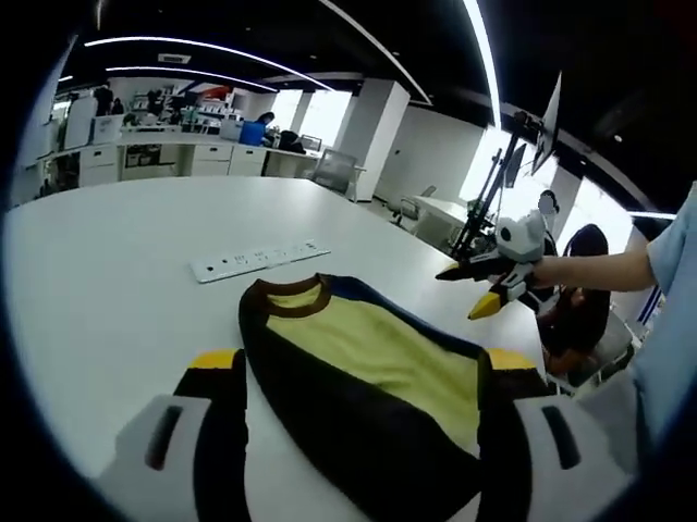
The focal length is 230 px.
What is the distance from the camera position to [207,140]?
1.672 meters

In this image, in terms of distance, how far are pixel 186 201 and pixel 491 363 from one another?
669 mm

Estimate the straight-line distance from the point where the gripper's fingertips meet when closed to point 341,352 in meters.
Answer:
0.154

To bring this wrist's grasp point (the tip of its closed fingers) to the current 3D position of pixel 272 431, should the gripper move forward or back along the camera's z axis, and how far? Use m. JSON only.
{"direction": "forward", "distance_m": 0.026}

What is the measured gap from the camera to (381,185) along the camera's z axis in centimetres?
510.4

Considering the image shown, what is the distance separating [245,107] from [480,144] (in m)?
5.151

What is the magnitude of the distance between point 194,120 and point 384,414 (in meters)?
5.803

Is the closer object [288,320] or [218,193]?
[288,320]

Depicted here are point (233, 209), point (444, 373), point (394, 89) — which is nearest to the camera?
point (444, 373)

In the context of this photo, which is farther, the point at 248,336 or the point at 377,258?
the point at 377,258

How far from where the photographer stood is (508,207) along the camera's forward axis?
3730 mm

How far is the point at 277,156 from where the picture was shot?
240.3 cm

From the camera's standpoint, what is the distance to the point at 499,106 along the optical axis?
242.5cm

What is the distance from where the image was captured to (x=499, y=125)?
10.576 ft

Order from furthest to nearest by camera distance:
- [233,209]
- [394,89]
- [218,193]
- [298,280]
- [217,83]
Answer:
1. [217,83]
2. [394,89]
3. [218,193]
4. [233,209]
5. [298,280]

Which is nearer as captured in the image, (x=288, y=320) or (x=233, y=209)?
(x=288, y=320)

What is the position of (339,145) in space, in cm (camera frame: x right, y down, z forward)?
(-41.0, -220.8, 424.8)

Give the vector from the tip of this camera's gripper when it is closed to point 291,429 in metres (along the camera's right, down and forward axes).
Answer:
(-0.058, 0.104, 0.029)

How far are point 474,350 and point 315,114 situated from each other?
6381mm

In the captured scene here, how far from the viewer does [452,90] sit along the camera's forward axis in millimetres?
3189

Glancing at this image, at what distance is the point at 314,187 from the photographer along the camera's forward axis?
1.011 metres

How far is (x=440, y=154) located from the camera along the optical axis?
4373mm

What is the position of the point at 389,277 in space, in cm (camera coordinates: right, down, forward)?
(6.4, 5.0, 49.2)

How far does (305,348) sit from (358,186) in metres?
4.215

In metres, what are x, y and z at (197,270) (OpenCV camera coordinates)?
(-0.249, 0.024, 0.289)

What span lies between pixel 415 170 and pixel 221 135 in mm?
3881

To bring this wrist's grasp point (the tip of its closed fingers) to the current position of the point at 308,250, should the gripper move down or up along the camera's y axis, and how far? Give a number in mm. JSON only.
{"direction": "up", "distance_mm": 59}
